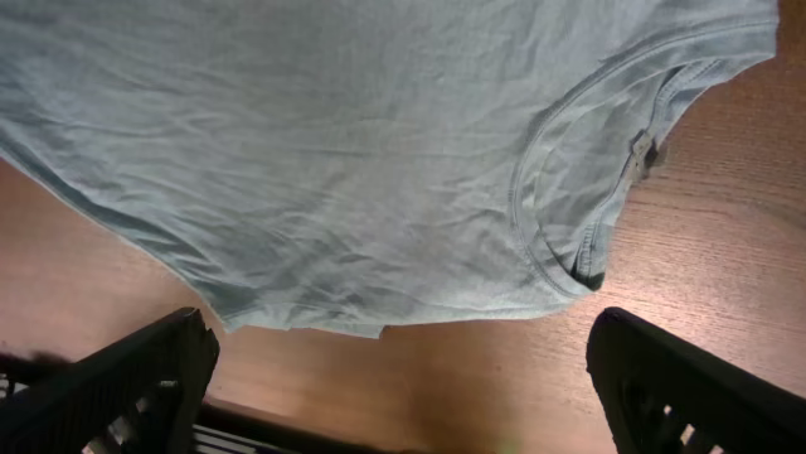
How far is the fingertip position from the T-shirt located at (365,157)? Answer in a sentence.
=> Right now, the T-shirt located at (365,157) is 228 mm from the gripper tips.
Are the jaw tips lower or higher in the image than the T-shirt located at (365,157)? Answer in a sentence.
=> In the image, the jaw tips appear lower than the T-shirt located at (365,157).
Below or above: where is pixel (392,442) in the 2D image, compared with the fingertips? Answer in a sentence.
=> Pixel (392,442) appears below the fingertips in the 2D image.
